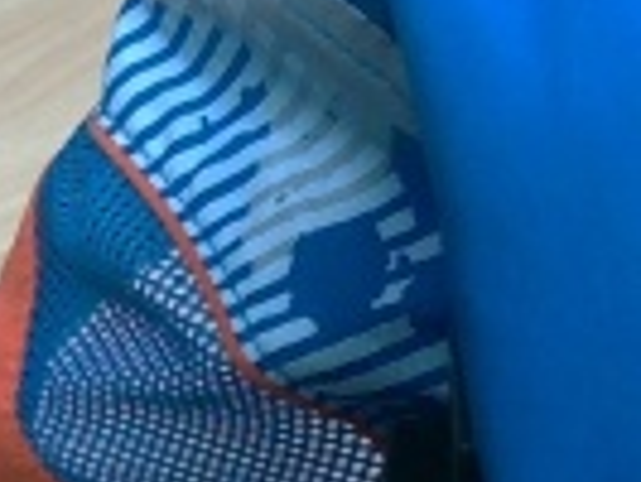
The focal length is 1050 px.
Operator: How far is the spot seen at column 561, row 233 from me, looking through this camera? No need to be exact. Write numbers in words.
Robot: Eight centimetres
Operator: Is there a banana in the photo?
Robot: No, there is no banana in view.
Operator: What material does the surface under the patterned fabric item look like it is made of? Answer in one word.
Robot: Wood
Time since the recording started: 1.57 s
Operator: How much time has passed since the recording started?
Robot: 1.57 s
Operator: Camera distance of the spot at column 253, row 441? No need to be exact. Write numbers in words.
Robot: Ten centimetres
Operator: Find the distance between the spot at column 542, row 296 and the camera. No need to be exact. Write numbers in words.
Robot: Eight centimetres
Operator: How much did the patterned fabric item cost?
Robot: The photo can't show what the patterned fabric item cost.
